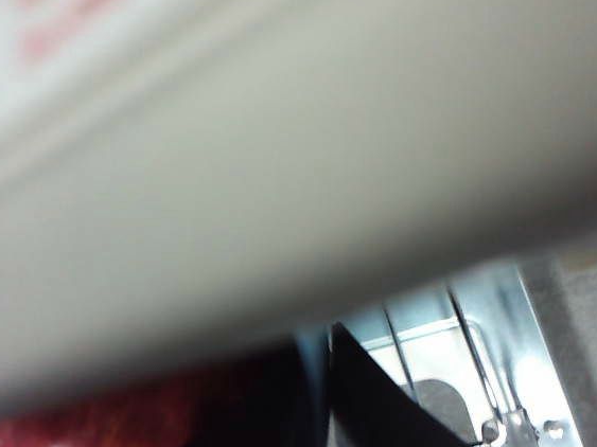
How far apart, point to point, are the surface at (274, 303) and the surface at (31, 204), in metres? Leave out the unit. 0.031
The surface at (279, 121) is how far from the camera, in metres? Leave out the unit. 0.049
I need to know if the surface at (453, 338) is closer than 0.1 m to the camera. Nope.
I need to know: is the surface at (577, 354) nearer the camera than the surface at (274, 303) is? Nope.
